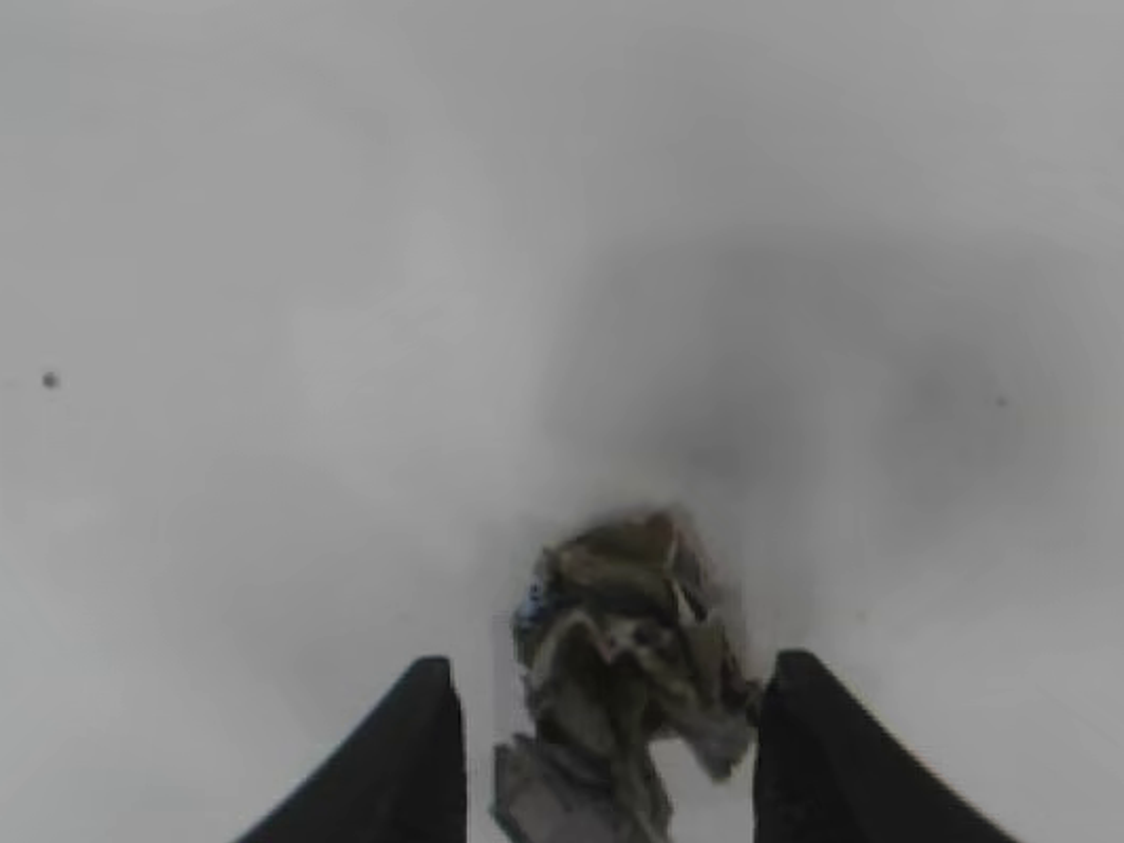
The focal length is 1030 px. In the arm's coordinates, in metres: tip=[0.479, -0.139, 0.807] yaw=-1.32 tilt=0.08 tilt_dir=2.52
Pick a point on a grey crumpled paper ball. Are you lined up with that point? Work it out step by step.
Grey crumpled paper ball: at (611, 721)
Spot straight below the gripper: (605, 684)
Error right in the image ~ 0.002 m
Error up in the image ~ 0.000 m
Image right, in the arm's axes = (cos(yaw), sin(yaw)) = (cos(-1.32), sin(-1.32)) = (0.248, -0.969)
Image up, in the arm's axes = (-sin(yaw), cos(yaw)) = (0.969, 0.248)
Move = error right * image right + error up * image up = 0.002 * (0.248, -0.969) + 0.000 * (0.969, 0.248) = (0.000, -0.002) m
Target = tip + move = (0.479, -0.139) + (0.000, -0.002) = (0.479, -0.141) m
Length of the move = sqrt(0.000**2 + (-0.002)**2) = 0.002 m
Lined up (within 0.02 m)? 0.002 < 0.02, so yes
